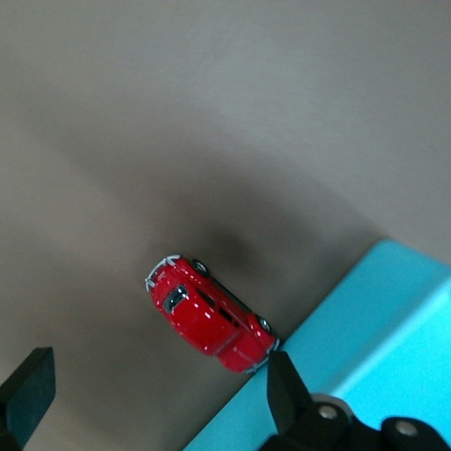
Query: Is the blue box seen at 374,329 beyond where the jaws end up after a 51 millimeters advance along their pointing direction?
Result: nope
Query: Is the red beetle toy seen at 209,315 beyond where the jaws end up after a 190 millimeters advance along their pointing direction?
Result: nope
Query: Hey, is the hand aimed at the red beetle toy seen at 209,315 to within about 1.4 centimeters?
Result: nope
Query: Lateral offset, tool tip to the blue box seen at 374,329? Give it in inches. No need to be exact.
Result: right 5 inches
